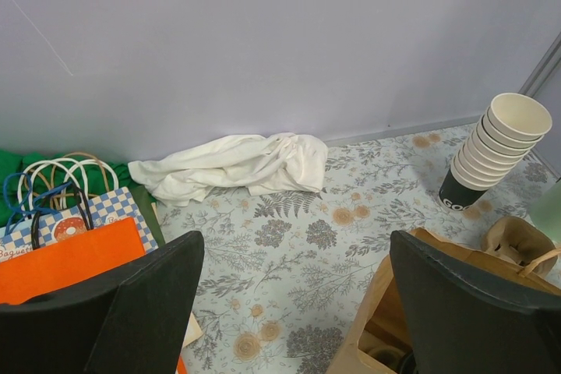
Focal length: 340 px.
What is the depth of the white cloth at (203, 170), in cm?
67.1
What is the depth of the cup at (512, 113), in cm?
47.0
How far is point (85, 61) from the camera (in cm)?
48.9
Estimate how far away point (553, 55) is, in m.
0.752
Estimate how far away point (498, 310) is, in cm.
6.8
